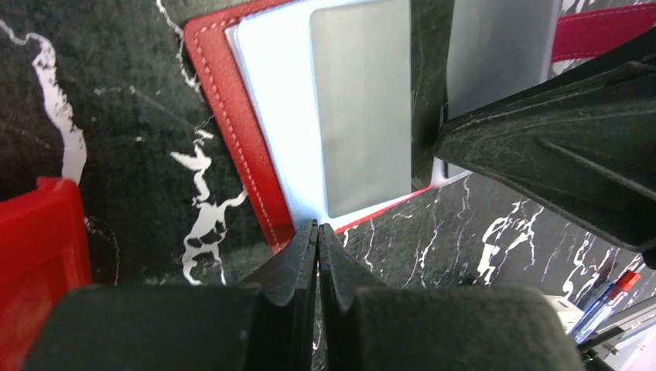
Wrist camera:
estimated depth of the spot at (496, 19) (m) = 0.130
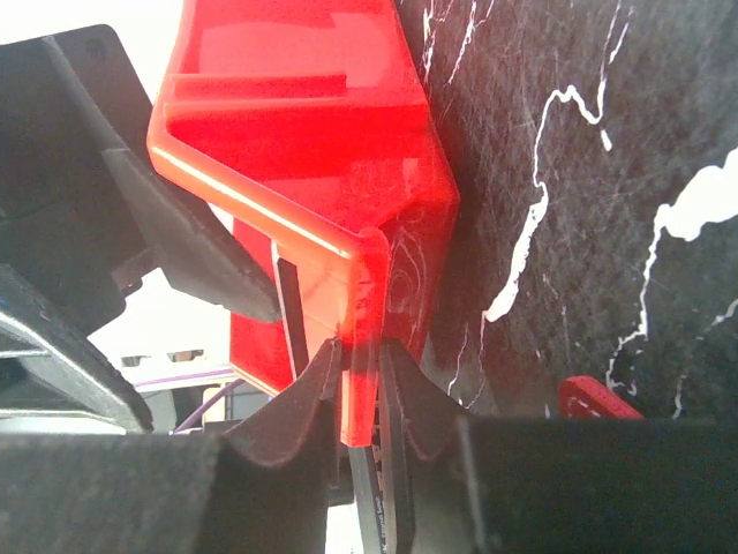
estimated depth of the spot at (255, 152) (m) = 0.131
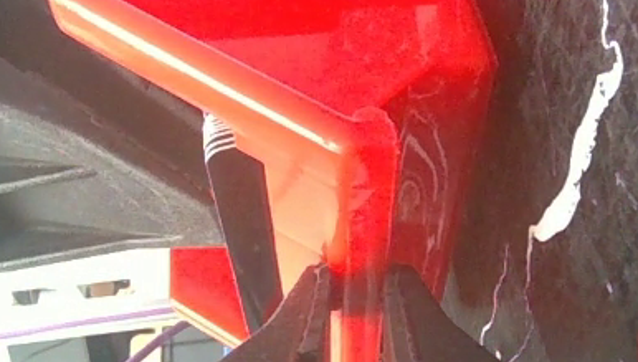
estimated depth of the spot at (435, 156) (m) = 0.140
